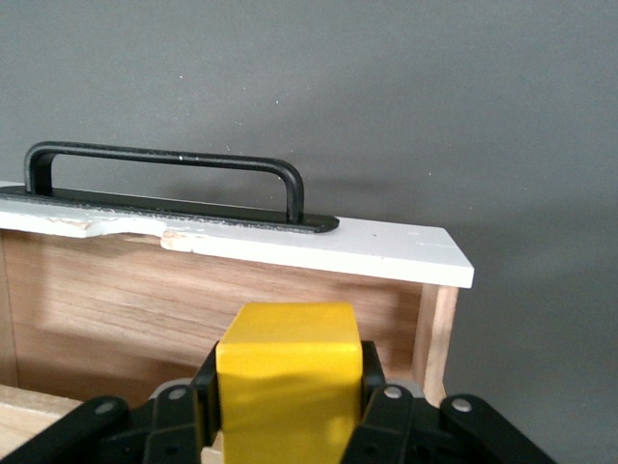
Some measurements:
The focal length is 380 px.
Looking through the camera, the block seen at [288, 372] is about 5.0 inches away.
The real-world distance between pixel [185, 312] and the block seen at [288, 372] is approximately 5.7 inches.
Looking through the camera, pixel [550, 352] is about 13.5 inches away.
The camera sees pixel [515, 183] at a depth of 12.4 inches.
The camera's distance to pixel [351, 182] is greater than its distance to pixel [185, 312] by 3.4 inches.
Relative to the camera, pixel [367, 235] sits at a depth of 7.9 inches.
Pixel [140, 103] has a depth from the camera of 13.6 inches.
